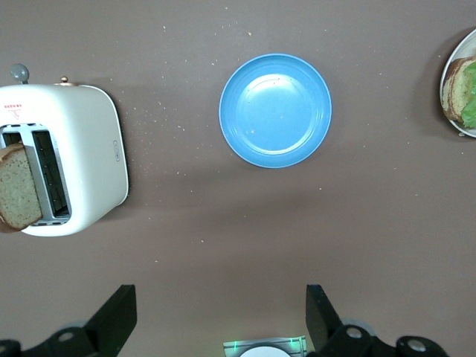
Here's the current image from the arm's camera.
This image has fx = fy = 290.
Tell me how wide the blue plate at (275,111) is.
About 0.200 m across.
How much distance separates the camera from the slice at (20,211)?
I'd say 0.386 m.
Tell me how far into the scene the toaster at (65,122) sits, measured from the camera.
0.392 m.
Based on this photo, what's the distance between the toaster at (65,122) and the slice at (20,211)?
Around 0.135 m.
